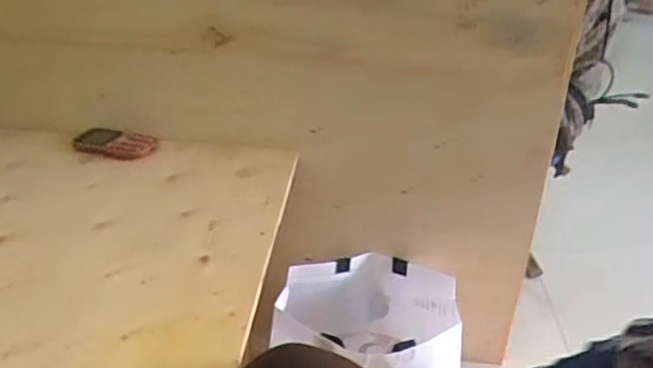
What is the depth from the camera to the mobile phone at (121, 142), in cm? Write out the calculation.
Edges: (75, 137), (155, 150)
Actual size across the line of sight ~ 13.7 cm
Size in pixels = sqrt((155 - 75)**2 + (150 - 137)**2) = 81 px
Focal length ~ 600 px
Depth = focal length * actual size / size in pixels = 600 * 13.7 / 81 = 101.5 cm
